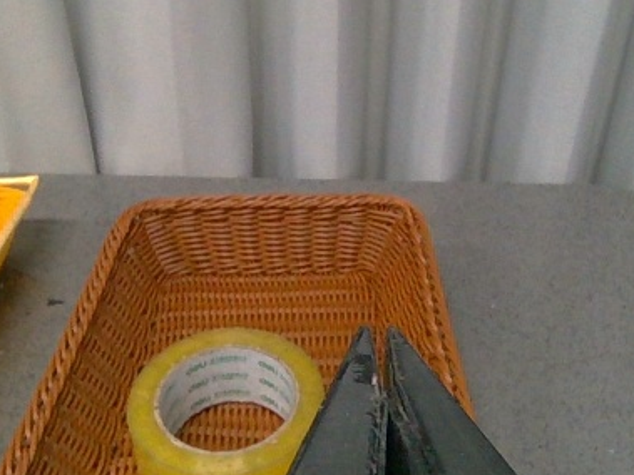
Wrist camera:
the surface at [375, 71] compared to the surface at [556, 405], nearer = The surface at [556, 405]
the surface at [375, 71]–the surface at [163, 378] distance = 414 mm
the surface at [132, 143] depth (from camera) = 702 mm
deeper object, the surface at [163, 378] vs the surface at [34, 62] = The surface at [34, 62]
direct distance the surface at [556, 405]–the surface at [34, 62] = 552 mm
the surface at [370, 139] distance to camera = 718 mm
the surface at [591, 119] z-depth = 679 mm
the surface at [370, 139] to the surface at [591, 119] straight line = 227 mm
